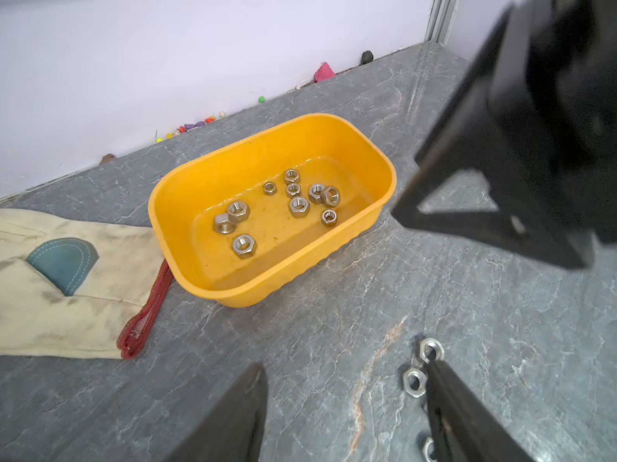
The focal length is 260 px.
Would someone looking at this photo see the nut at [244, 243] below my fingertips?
No.
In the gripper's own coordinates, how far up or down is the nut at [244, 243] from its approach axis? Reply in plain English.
For the arm to point straight at the nut at [244, 243], its up/down shift in the gripper's own frame is 2.6 inches down.
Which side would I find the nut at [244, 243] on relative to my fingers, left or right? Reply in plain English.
Relative to the end effector, the nut at [244, 243] falls on the left.
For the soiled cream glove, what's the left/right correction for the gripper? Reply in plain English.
The lateral shift required before the jaws line up with the soiled cream glove is 11.2 inches to the left.
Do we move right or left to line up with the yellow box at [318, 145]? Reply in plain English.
Compared with the jaws, the yellow box is off to the left.
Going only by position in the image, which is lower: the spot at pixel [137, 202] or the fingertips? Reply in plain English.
In the image, the fingertips appear lower than the spot at pixel [137, 202].
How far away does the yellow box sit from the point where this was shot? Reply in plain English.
The z-distance from the camera to the yellow box is 14.7 inches.
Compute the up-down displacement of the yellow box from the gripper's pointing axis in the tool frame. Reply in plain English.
In the tool frame, the up-or-down offset from the tool line to the yellow box is 0.7 inches up.
